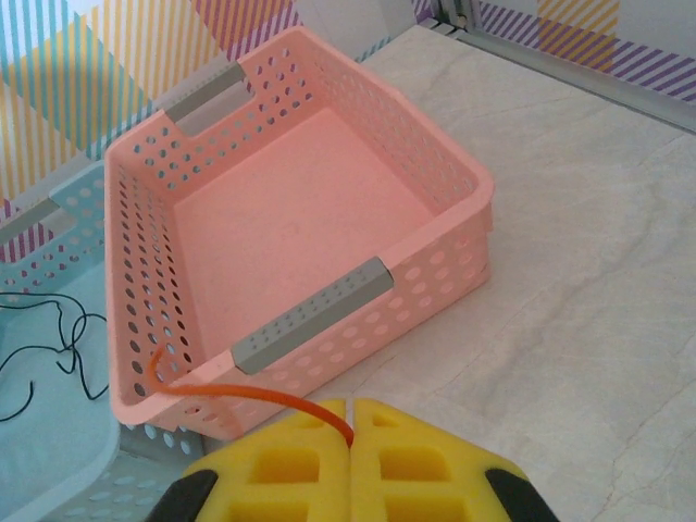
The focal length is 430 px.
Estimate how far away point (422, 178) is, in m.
0.283
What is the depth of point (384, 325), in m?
0.238
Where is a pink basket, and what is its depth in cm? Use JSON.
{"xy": [430, 288], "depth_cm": 23.1}
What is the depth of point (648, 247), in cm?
23.3
